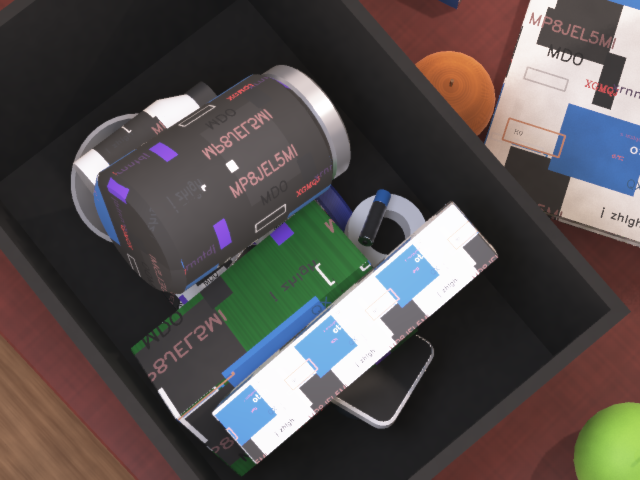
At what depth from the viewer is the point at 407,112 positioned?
87.8 cm

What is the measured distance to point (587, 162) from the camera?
1018 mm

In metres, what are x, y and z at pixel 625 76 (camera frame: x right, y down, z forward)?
(0.230, -0.123, 1.032)

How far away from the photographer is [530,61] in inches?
40.75

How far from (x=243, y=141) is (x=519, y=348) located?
315 millimetres

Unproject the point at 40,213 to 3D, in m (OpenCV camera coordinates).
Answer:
(-0.210, -0.020, 1.028)

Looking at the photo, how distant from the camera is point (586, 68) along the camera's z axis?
1.03m

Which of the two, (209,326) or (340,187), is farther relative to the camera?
(340,187)

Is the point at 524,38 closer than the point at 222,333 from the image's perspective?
No

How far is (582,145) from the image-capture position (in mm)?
1021

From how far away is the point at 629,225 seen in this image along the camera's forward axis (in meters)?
1.01

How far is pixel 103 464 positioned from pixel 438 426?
0.72 meters

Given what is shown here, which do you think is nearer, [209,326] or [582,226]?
[209,326]

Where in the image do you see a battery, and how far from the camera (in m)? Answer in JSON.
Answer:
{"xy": [374, 218], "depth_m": 0.929}

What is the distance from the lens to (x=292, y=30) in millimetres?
1001

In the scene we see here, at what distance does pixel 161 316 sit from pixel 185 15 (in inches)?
8.81

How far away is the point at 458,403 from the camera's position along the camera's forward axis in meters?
0.99

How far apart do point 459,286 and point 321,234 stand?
12.0 centimetres
